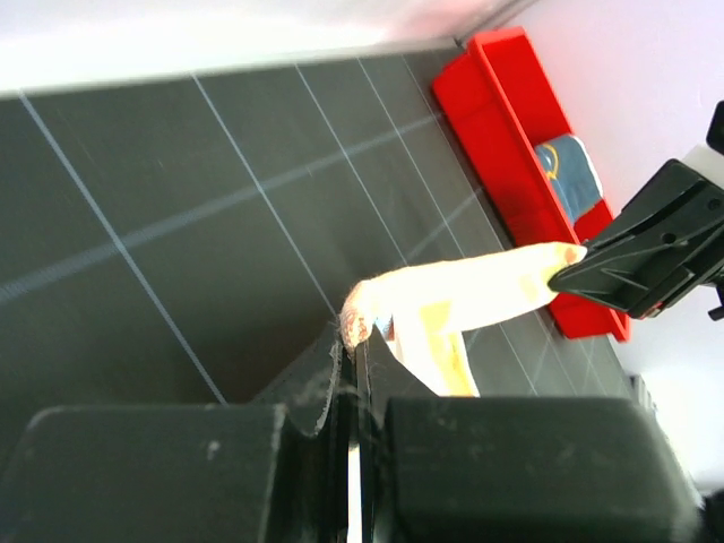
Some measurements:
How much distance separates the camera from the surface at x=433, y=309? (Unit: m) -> approximately 0.176 m
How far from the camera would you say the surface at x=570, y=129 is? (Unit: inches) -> approximately 29.1 in
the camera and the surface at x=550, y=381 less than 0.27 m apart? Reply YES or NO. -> NO
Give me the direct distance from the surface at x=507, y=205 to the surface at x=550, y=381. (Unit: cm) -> approximately 22.9 cm
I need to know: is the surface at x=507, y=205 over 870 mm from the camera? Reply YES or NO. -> NO
